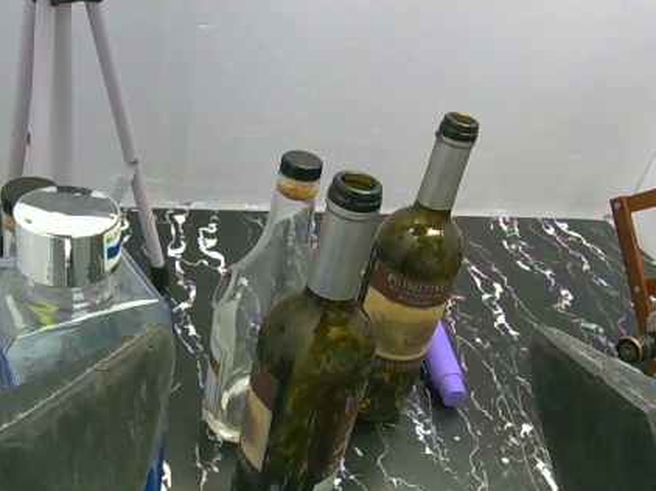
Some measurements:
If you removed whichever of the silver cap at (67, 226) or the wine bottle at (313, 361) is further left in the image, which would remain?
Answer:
the wine bottle
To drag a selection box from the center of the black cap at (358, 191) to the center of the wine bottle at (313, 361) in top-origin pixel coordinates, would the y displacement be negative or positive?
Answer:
positive
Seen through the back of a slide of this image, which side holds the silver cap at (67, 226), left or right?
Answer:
right
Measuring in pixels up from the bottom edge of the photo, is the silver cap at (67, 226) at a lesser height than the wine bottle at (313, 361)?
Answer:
no
